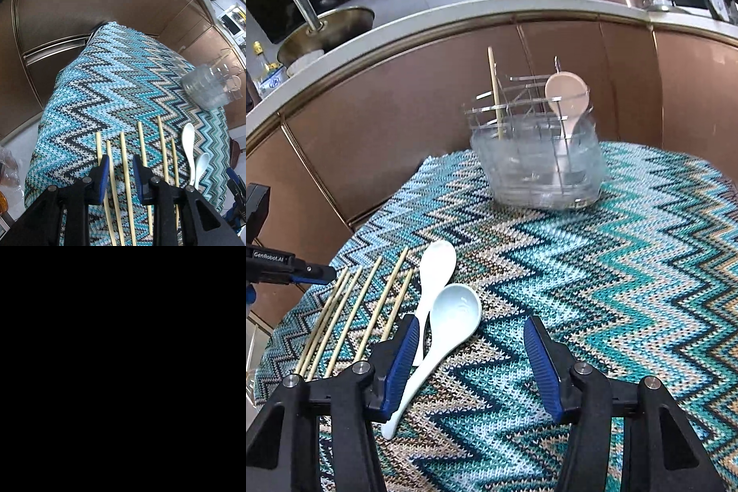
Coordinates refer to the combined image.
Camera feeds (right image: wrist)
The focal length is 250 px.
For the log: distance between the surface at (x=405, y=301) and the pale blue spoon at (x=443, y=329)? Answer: 6.9 centimeters
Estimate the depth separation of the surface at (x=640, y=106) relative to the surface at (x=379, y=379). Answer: 58.9 centimeters
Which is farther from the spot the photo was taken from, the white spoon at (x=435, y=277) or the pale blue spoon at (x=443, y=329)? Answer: the white spoon
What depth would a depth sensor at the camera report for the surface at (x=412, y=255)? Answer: 29.8 centimeters
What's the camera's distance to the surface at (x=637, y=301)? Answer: 17.4 centimeters
